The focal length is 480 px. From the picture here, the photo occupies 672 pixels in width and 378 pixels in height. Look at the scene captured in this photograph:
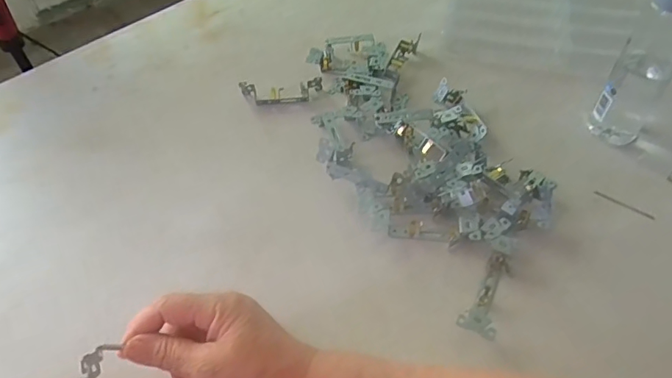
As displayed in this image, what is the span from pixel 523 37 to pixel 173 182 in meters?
0.534

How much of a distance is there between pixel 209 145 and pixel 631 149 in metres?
0.495

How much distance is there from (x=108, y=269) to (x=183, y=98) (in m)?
0.260

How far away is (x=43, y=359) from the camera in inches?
16.32

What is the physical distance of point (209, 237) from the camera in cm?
48.8

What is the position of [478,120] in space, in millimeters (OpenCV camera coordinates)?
(171, -83, 578)

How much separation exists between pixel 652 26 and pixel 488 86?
19.5 centimetres

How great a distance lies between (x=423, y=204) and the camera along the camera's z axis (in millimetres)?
503

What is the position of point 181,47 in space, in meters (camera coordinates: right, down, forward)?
(-0.227, -0.207, 0.705)

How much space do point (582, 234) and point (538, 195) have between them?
0.059 m

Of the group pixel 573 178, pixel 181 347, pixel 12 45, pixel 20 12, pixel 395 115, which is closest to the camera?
pixel 181 347

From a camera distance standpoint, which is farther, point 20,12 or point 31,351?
point 20,12

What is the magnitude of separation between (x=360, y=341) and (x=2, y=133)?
0.520 meters

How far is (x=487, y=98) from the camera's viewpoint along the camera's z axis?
0.615 meters

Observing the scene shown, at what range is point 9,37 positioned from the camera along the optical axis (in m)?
0.988

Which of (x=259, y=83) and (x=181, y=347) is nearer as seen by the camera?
(x=181, y=347)

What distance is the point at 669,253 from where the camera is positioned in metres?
0.470

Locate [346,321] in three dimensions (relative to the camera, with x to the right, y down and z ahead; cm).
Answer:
(1.0, 11.9, 43.3)

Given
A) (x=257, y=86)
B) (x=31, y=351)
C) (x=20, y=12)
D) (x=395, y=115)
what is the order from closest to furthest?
1. (x=31, y=351)
2. (x=395, y=115)
3. (x=257, y=86)
4. (x=20, y=12)

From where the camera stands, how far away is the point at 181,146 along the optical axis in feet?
1.869

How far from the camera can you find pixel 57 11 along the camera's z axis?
7.533 ft

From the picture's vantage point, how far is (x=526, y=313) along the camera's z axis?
43.3 cm

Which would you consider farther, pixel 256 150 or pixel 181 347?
pixel 256 150
